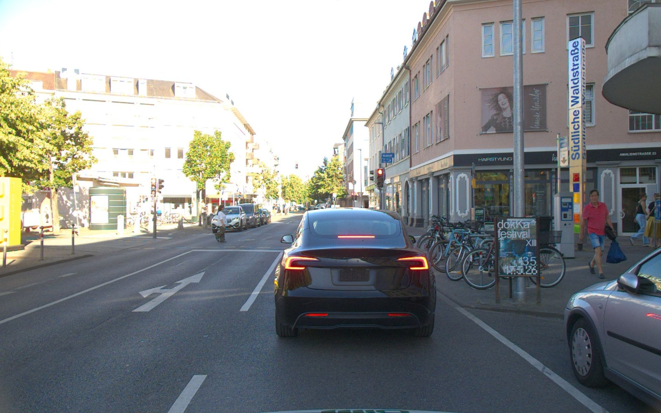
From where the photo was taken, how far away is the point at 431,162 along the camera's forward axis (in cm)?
3259

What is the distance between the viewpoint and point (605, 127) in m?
25.3

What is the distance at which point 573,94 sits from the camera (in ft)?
56.3

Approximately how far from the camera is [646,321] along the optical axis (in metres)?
3.93

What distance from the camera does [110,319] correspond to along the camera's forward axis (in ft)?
24.7

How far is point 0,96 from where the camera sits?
20.2 meters

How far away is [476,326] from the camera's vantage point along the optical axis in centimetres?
703

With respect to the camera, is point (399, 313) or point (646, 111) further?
point (646, 111)

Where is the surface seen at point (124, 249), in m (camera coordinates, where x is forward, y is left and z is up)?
(22.01, 8.35, -1.76)

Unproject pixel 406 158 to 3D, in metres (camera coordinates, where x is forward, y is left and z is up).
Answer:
(41.53, -5.30, 3.17)

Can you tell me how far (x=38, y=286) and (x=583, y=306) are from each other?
421 inches

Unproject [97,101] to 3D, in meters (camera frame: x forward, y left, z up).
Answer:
(77.27, 33.08, 13.55)

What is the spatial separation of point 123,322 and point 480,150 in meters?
22.3

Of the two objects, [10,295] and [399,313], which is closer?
[399,313]

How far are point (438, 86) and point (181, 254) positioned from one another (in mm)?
18506

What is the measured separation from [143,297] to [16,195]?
1308 cm

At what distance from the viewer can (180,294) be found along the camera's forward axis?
940cm

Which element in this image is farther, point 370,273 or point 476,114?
point 476,114

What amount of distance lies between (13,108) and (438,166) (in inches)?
802

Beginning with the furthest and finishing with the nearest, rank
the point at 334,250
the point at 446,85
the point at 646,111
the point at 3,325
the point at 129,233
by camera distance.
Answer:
the point at 129,233 > the point at 446,85 > the point at 646,111 > the point at 3,325 > the point at 334,250

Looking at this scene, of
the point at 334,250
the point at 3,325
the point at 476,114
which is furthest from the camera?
the point at 476,114

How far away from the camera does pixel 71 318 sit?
25.2 ft

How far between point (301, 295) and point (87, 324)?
3.28 m
